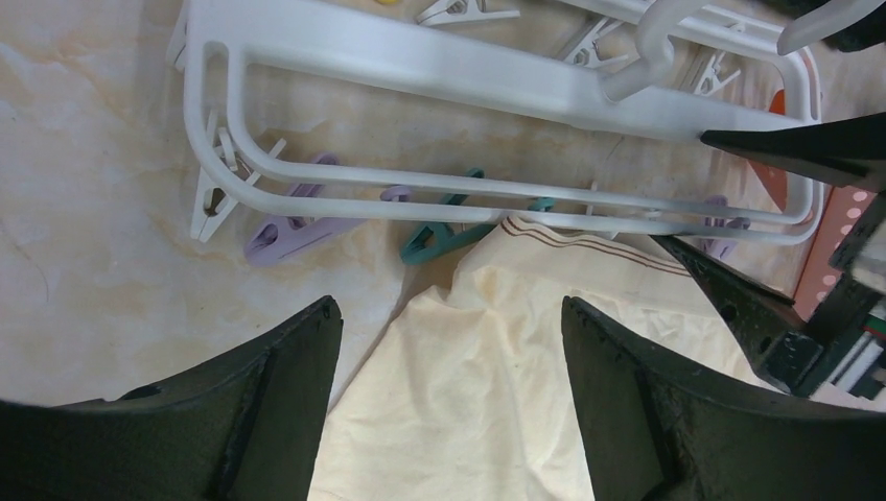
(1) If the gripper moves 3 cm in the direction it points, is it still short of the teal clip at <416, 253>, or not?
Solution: yep
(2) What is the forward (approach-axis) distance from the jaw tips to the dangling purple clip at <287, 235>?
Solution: 4.3 cm ahead.
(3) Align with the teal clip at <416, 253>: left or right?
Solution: Going by the photo, left.
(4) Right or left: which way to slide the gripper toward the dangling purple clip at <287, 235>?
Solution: left
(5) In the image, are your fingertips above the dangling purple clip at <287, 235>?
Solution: Nope.
